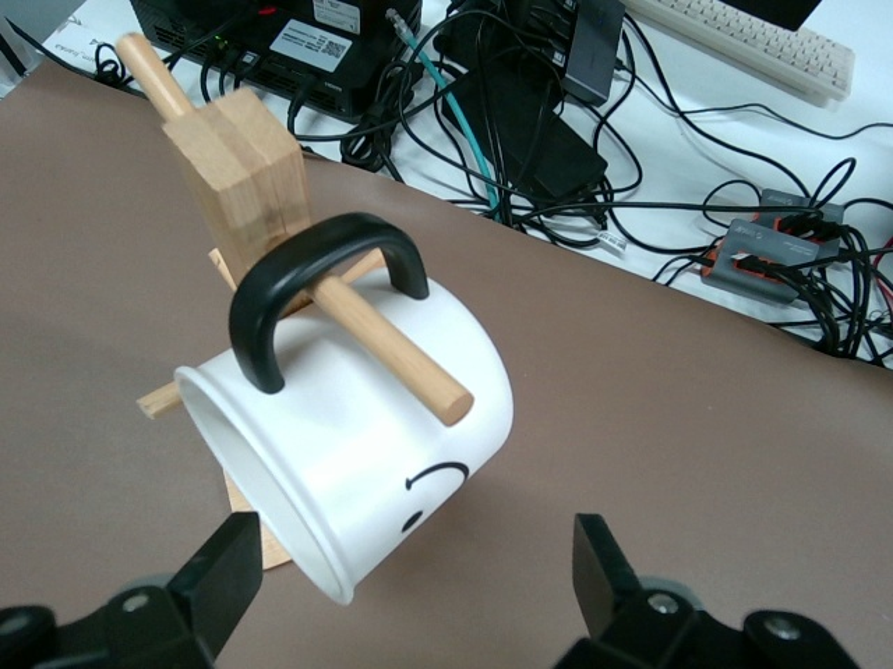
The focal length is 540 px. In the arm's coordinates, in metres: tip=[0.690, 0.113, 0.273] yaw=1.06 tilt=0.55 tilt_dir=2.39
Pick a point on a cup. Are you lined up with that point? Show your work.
Cup: at (367, 453)
Going straight down, the gripper lands at: (389, 575)
Error right in the image ≈ -0.015 m
Error up in the image ≈ 0.023 m
Image right, in the arm's axes = (cos(yaw), sin(yaw)) = (cos(1.06), sin(1.06)) = (0.489, 0.872)
Image up, in the arm's axes = (-sin(yaw), cos(yaw)) = (-0.872, 0.489)
Move = error right · image right + error up · image up = -0.015 · (0.489, 0.872) + 0.023 · (-0.872, 0.489) = (-0.027, -0.002) m
Target = tip + move = (0.690, 0.113) + (-0.027, -0.002) = (0.663, 0.111) m
Length of the move = √((-0.027)² + (-0.002)²) = 0.027 m
Lined up (within 0.02 m)? 0.027 ≥ 0.02, so no
